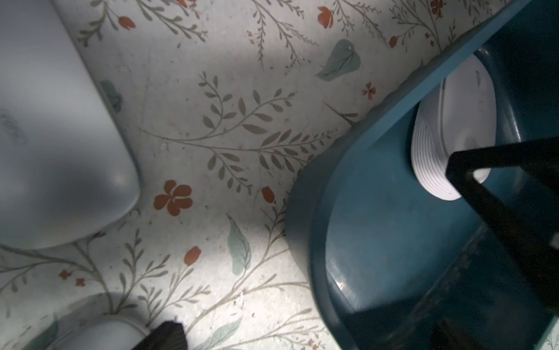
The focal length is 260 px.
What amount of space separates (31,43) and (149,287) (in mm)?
101

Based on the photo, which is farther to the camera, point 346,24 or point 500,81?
point 500,81

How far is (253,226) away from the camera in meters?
0.147

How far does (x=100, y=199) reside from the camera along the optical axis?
11.1cm

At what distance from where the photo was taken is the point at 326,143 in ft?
0.526

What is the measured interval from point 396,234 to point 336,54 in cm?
11.7

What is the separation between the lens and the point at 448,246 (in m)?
0.188

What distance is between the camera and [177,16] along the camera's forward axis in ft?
0.438

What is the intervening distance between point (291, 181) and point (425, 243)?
0.112 m

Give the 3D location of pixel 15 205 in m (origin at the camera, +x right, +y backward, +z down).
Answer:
(-0.092, -0.100, 0.010)

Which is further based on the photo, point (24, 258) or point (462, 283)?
point (462, 283)

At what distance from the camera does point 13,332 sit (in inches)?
4.63

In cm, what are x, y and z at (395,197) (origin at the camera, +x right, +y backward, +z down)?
(7.9, -17.1, 1.4)

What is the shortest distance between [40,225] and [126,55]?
0.074 m

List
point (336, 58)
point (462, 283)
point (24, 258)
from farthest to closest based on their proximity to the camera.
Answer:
point (462, 283), point (336, 58), point (24, 258)

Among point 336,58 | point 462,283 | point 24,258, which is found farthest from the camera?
point 462,283

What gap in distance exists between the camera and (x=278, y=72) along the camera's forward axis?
150mm

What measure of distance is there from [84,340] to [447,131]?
8.46 inches

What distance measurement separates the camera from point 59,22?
105 mm

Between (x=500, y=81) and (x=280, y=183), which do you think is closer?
(x=280, y=183)

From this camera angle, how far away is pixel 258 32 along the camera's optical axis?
14.6 cm

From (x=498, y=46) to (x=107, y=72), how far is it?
26.1cm

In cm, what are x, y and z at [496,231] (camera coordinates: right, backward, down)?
(9.9, -11.0, 2.4)
